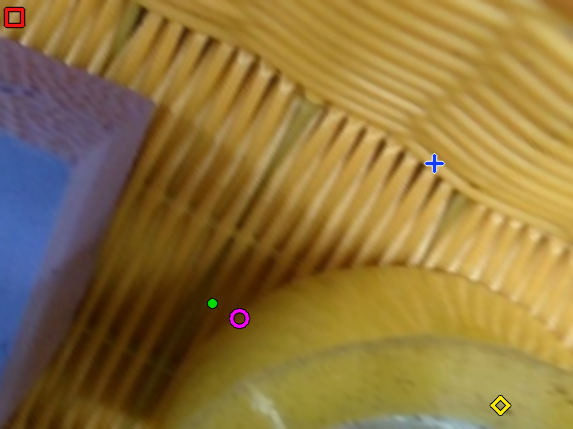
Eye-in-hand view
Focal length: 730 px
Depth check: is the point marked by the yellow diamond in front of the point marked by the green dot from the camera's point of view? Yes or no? Yes.
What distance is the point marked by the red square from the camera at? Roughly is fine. Approximately 15 centimeters.
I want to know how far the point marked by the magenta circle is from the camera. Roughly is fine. Approximately 16 centimeters.
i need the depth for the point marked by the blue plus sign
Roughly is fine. Approximately 15 centimeters.
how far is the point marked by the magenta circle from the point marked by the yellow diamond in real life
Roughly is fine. Approximately 6 centimeters.
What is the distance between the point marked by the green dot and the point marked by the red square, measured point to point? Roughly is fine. Approximately 7 centimeters.
